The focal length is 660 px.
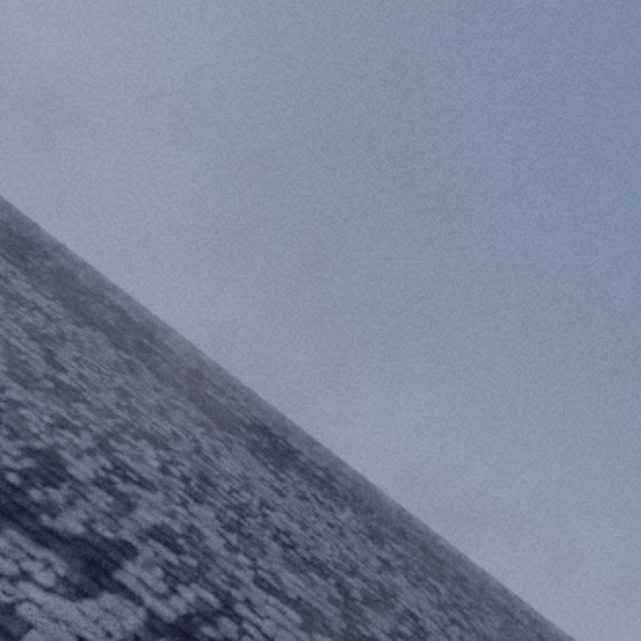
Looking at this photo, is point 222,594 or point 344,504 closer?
point 222,594

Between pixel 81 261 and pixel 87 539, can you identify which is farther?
pixel 81 261

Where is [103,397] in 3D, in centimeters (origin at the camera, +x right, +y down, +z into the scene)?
(-255, 91, 838)

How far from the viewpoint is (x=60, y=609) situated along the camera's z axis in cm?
527

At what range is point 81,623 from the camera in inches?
207

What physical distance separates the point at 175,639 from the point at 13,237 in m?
7.27

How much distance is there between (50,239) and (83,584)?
22.7ft

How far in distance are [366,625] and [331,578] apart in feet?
2.22

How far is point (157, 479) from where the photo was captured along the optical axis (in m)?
7.54

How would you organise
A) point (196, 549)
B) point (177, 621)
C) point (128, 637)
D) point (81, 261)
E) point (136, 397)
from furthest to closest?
1. point (81, 261)
2. point (136, 397)
3. point (196, 549)
4. point (177, 621)
5. point (128, 637)

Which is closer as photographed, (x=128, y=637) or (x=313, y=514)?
(x=128, y=637)

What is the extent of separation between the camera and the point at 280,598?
7.02 metres

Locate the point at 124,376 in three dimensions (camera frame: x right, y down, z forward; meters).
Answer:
(-2.54, 0.73, 9.19)

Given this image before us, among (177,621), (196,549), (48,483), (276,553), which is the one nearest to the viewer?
(177,621)

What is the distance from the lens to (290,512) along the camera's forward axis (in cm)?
875

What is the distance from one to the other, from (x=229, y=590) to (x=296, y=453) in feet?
12.6

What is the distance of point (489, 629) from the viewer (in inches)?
369

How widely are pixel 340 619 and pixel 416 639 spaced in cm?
121

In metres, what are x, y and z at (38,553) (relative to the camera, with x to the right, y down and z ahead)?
(-2.17, 1.82, 5.61)

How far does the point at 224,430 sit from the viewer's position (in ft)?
31.7

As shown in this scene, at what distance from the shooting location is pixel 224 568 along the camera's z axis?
6.90 metres

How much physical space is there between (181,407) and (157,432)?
3.37ft

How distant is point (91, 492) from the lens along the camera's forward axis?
263 inches
